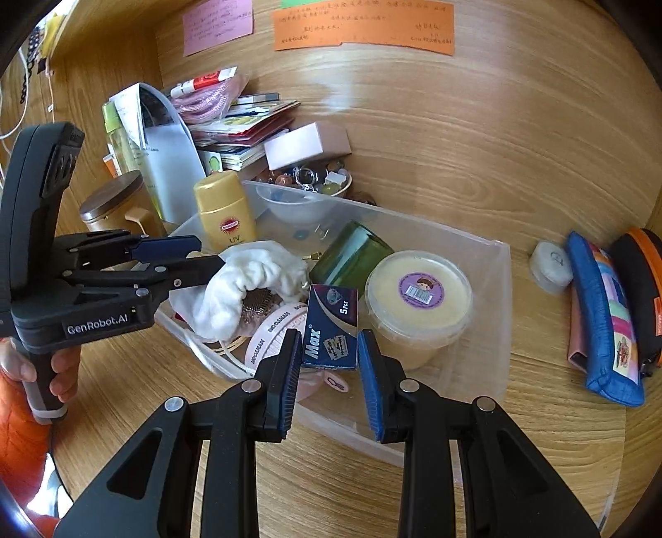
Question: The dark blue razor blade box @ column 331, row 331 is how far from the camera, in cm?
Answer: Close to 12.5 centimeters.

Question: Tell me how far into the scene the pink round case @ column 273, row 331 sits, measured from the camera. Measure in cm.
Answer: Approximately 13.4 centimeters.

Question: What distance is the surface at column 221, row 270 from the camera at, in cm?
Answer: Around 14.0 centimeters.

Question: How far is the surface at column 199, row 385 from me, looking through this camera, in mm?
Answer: Depth: 174 millimeters.

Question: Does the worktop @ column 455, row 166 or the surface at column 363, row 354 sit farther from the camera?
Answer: The worktop @ column 455, row 166 is the farther one.

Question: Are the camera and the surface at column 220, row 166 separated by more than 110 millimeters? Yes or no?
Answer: yes

